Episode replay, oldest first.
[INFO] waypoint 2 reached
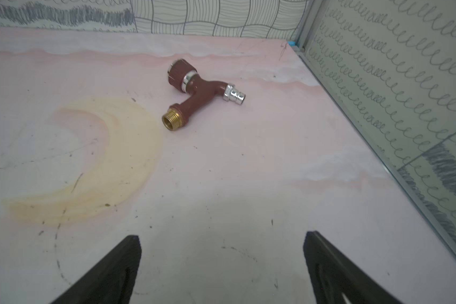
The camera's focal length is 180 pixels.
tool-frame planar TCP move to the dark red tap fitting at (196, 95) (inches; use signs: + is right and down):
-1.3, -1.3
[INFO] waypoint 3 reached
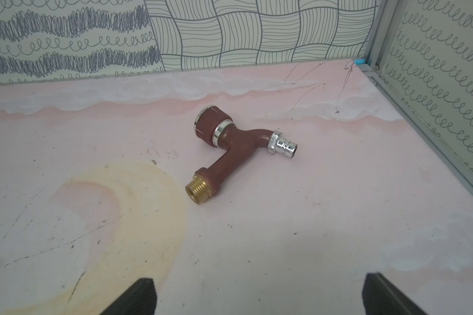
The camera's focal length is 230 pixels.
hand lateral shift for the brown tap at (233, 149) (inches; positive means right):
-1.0
